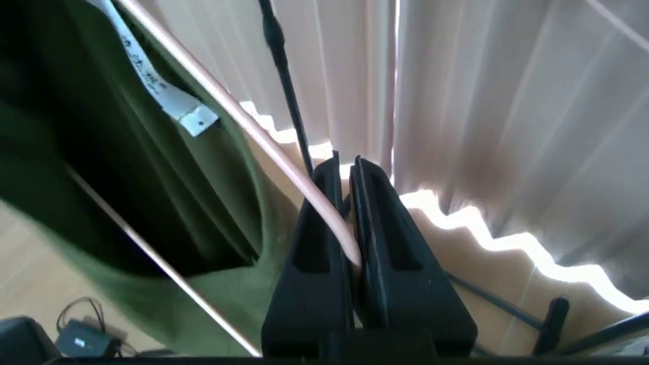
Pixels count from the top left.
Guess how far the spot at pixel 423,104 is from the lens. 81.0 centimetres
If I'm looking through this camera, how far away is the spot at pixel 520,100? 68.1 centimetres
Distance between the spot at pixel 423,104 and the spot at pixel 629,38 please 38.1 centimetres
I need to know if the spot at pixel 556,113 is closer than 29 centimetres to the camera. no
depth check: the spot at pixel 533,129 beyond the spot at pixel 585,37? yes
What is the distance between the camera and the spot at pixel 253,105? 126.8 centimetres
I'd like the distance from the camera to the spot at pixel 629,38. 50.5 centimetres
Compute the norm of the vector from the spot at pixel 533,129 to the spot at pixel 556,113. 6.3 centimetres
